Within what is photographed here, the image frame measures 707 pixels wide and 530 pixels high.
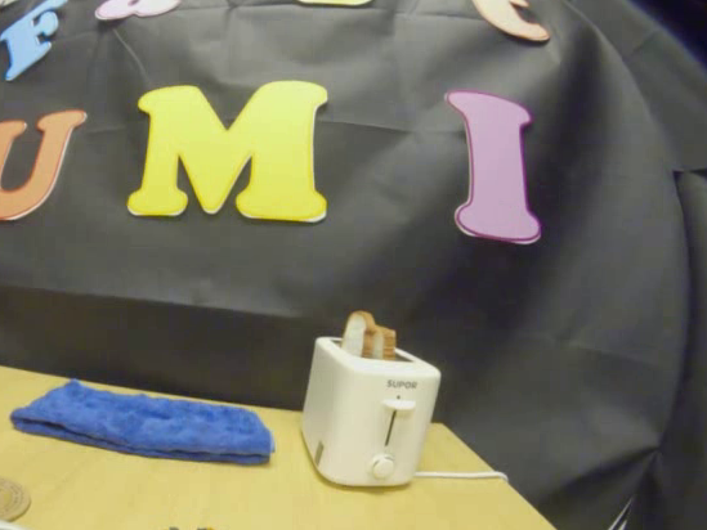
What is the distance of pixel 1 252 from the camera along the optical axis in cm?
63.5

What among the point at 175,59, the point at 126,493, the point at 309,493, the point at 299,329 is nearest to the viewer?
the point at 126,493

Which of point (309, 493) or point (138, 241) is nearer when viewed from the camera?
point (309, 493)

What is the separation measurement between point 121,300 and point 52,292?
15.3 centimetres

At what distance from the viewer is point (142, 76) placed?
2.351ft

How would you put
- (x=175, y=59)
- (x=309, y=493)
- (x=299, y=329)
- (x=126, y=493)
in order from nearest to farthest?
(x=126, y=493), (x=309, y=493), (x=299, y=329), (x=175, y=59)

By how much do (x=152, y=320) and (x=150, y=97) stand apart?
491 millimetres

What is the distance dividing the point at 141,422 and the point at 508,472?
0.60 meters

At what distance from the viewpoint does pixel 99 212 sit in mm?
655

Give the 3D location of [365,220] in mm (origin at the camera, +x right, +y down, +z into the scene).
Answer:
(21, -76, 644)

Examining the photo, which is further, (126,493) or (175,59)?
(175,59)

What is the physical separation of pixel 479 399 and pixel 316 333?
0.954 feet

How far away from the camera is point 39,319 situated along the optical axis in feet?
2.03

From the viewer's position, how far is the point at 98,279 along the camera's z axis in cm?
63.1

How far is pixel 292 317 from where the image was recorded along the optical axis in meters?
0.63

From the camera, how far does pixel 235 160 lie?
66.6 cm

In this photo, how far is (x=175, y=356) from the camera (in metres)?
0.62

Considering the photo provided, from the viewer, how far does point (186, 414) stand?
0.49m

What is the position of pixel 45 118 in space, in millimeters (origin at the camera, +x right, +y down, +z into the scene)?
(-591, -418, 708)

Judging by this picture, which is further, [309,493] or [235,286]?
[235,286]

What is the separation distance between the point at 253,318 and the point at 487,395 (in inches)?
15.69

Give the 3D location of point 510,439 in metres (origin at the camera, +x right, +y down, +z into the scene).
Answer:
(0.286, 0.287, 0.625)

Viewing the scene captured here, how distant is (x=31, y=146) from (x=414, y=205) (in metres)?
0.76
